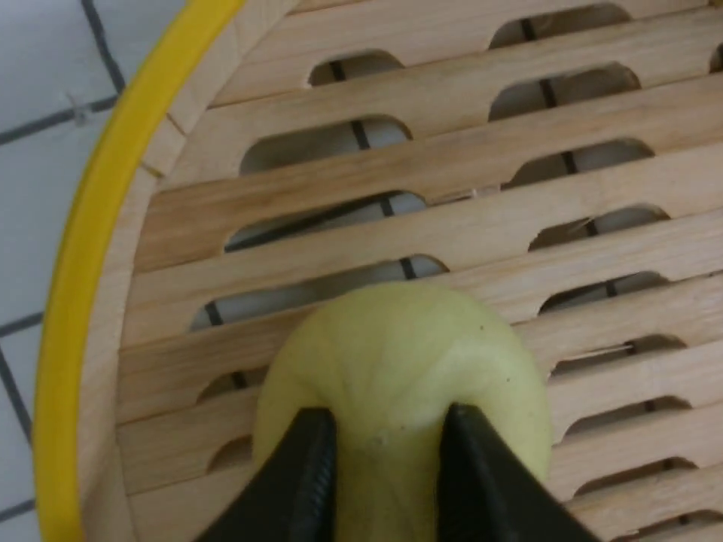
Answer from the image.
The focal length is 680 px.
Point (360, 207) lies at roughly 5.6 inches from the camera.
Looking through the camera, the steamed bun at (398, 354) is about 4.3 inches away.
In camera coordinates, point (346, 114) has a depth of 5.4 inches.
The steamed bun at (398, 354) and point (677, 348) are 2.9 inches apart.
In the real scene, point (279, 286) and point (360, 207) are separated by 1.0 inches, point to point.
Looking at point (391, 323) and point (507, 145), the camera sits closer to point (391, 323).
